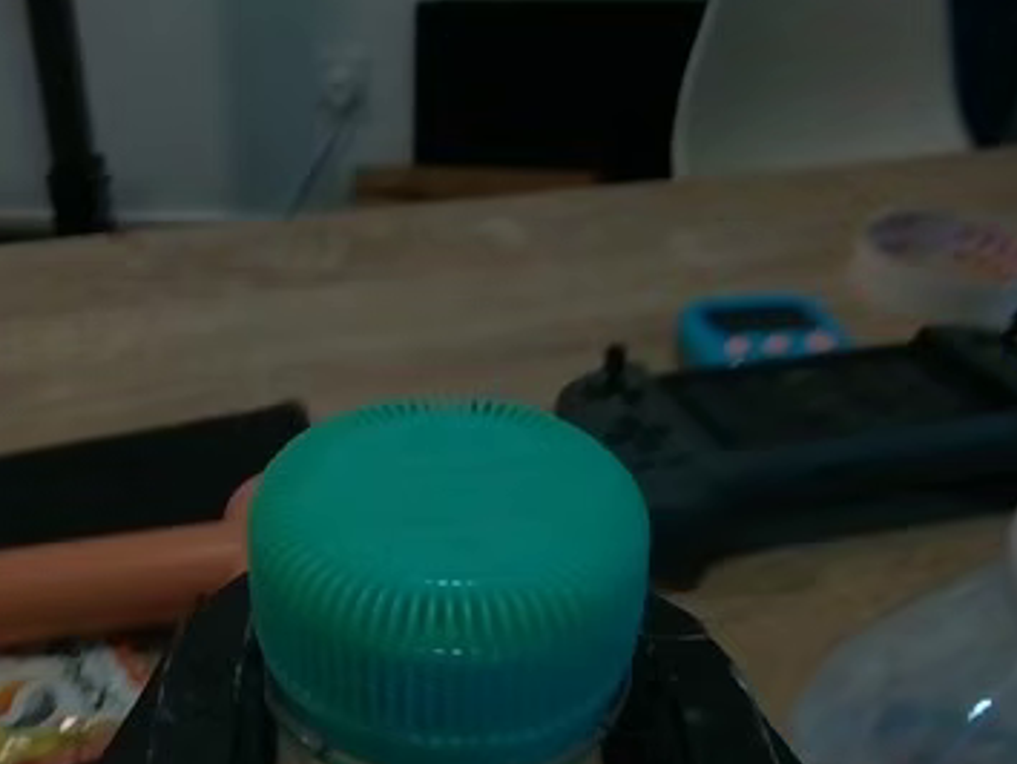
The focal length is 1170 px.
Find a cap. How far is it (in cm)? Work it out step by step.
Location: (443, 573)
Edge pixels: (251, 597), (647, 597)
Apparent size = 647 - 251 = 396 px
Real size ≈ 2.7 cm
Distance from the camera = focal length * real size / apparent size = 1170 * 2.7 / 396 = 8.0 cm
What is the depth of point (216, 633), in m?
0.089
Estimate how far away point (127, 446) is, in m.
0.448
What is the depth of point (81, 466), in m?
0.437
